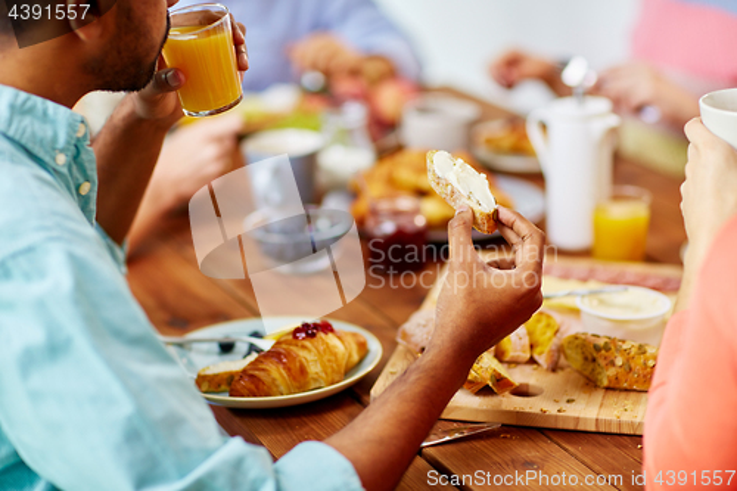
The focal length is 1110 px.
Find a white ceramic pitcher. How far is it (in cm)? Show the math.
Location: (574, 164)
Edge pixels: (571, 249), (575, 99)
Apparent size = sqrt((575 - 571)^2 + (249 - 99)^2) = 150 px
Actual size ≈ 18.9 cm
Distance = focal length * actual size / apparent size = 1110 * 18.9 / 150 = 139.9 cm
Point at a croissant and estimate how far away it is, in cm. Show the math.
Location: (301, 361)
Edge pixels: (230, 388), (364, 338)
Apparent size = sqrt((364 - 230)^2 + (388 - 338)^2) = 143 px
Actual size ≈ 13.9 cm
Distance = focal length * actual size / apparent size = 1110 * 13.9 / 143 = 107.9 cm
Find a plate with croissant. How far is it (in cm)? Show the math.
Location: (280, 364)
Edge pixels: (184, 369), (381, 353)
Apparent size = sqrt((381 - 184)^2 + (369 - 353)^2) = 198 px
Actual size ≈ 19.3 cm
Distance = focal length * actual size / apparent size = 1110 * 19.3 / 198 = 108.2 cm
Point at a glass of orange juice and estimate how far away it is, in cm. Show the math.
Location: (204, 59)
Edge pixels: (195, 5), (212, 114)
Apparent size = sqrt((212 - 195)^2 + (114 - 5)^2) = 110 px
Actual size ≈ 11.6 cm
Distance = focal length * actual size / apparent size = 1110 * 11.6 / 110 = 117.1 cm
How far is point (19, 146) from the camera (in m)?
0.869
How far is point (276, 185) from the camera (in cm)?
149.5
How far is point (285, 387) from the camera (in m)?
1.070
